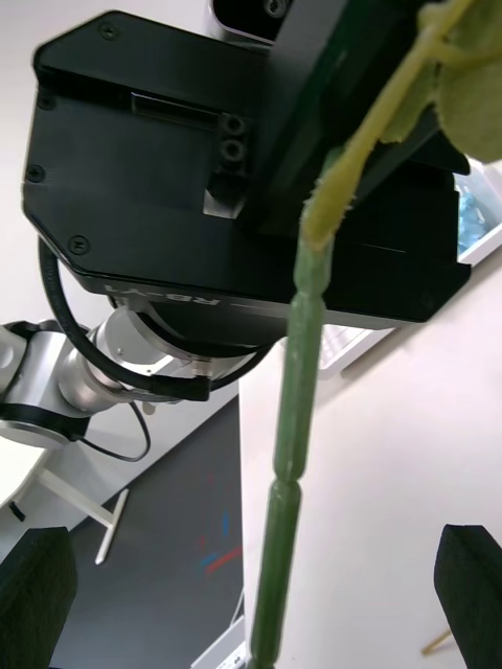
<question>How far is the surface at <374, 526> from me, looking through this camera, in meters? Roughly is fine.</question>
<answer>The surface at <374, 526> lies at roughly 0.40 m from the camera.</answer>
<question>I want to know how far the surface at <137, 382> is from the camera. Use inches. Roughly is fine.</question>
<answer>The surface at <137, 382> lies at roughly 7 in from the camera.</answer>
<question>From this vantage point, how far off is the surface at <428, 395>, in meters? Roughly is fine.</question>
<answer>Measured from the camera, the surface at <428, 395> is 0.48 m away.</answer>
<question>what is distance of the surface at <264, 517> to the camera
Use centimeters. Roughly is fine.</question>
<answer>The surface at <264, 517> has a depth from the camera of 53 cm.</answer>
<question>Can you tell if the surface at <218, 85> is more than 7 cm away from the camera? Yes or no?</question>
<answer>Yes.</answer>
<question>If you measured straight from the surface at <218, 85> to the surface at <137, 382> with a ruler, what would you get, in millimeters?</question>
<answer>The straight-line distance between the surface at <218, 85> and the surface at <137, 382> is 115 mm.</answer>
